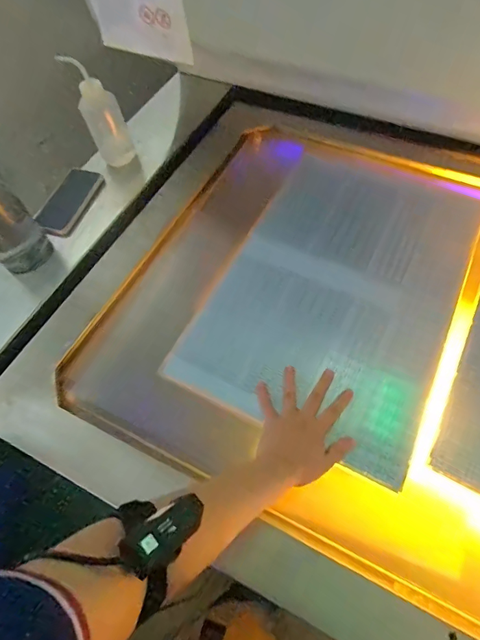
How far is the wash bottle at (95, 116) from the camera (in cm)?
83.4
